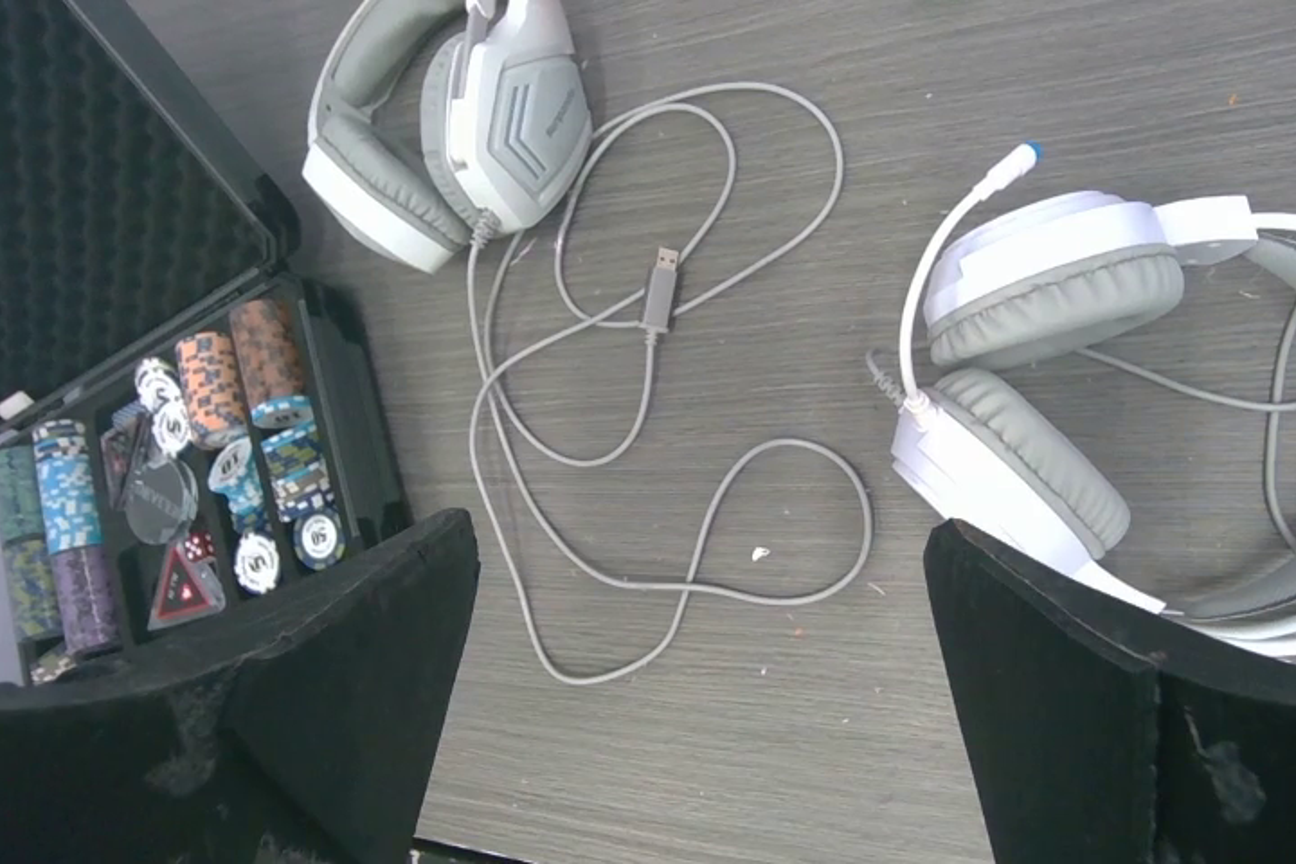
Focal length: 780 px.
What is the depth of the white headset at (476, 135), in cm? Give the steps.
Physical span ≈ 15.9 cm
Opposite edges: (308, 135), (591, 135)
Span in pixels = 591 − 308 = 283 px
Depth = focal length × physical span ÷ span in pixels = 780 × 15.9 ÷ 283 = 43.8 cm
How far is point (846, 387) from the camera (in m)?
0.415
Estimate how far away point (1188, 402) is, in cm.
35.9
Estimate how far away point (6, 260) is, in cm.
53.0
